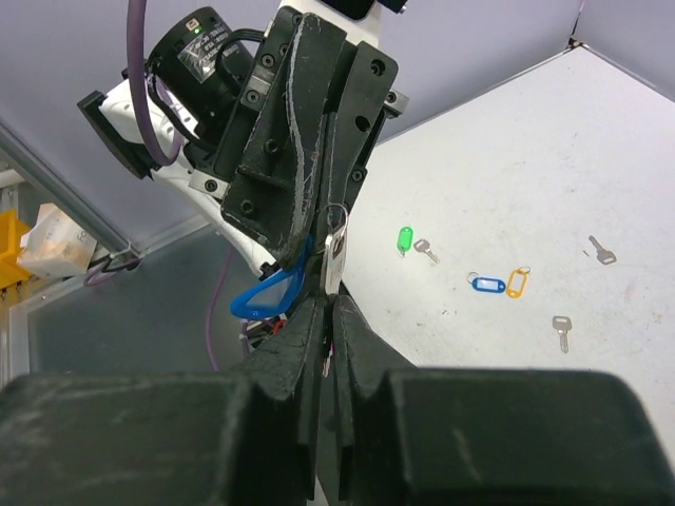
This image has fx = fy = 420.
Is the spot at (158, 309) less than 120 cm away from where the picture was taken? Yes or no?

Yes

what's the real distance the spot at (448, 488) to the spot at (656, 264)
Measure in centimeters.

Straight line: 73.8 cm.

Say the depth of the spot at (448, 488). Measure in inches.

1.1 in, roughly.

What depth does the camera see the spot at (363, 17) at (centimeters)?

It's roughly 21.2 cm from the lens.

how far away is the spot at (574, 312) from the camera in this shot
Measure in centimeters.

58.7 cm.

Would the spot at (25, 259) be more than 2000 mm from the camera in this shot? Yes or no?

No

